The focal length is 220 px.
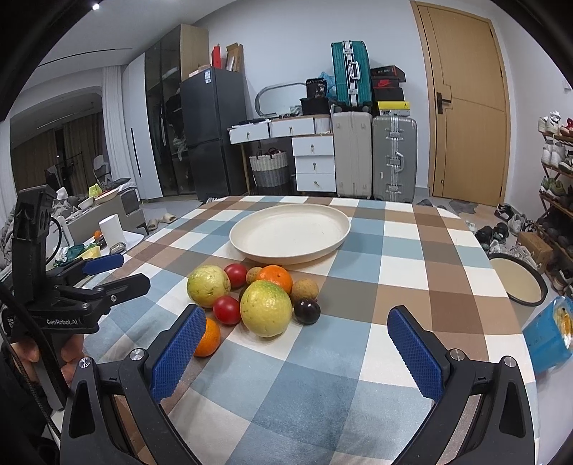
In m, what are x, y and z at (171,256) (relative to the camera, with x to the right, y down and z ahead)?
(-0.251, 0.018, 0.388)

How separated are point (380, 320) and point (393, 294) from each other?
0.159 feet

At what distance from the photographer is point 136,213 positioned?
176.1 centimetres

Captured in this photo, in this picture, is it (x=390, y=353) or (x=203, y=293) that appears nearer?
(x=390, y=353)

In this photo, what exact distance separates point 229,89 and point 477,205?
3762 mm

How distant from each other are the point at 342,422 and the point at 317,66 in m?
3.062

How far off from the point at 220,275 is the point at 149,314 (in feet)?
0.428

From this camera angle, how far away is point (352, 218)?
468 millimetres

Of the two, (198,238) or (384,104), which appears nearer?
(198,238)

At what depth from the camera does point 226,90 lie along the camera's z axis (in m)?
2.275

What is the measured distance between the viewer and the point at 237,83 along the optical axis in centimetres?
240.6

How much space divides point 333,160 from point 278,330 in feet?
7.029

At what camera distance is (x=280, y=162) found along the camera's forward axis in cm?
234.7

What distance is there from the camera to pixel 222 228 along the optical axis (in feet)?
1.577

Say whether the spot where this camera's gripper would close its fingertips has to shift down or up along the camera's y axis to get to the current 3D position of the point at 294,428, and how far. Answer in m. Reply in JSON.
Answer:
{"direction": "down", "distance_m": 0.106}

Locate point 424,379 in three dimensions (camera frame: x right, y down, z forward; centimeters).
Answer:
(5.0, 5.1, 6.3)

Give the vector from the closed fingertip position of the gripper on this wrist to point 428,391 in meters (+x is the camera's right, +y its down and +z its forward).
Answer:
(0.049, 0.018, -0.070)

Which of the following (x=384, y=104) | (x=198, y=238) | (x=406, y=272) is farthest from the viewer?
(x=384, y=104)

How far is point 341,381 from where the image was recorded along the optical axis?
0.164 meters

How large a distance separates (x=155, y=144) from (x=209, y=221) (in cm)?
390.7

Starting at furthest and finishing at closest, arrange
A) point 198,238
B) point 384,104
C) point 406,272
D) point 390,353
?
point 384,104 → point 198,238 → point 406,272 → point 390,353

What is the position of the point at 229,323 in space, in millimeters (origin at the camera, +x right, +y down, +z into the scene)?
(-75, 84, 223)

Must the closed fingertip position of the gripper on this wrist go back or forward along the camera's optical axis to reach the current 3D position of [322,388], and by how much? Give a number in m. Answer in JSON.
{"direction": "forward", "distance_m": 0.031}

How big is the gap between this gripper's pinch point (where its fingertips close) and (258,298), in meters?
0.078

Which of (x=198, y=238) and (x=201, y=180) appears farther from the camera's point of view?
(x=201, y=180)

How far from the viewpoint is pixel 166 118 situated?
9.040 ft

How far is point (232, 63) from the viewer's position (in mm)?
2205
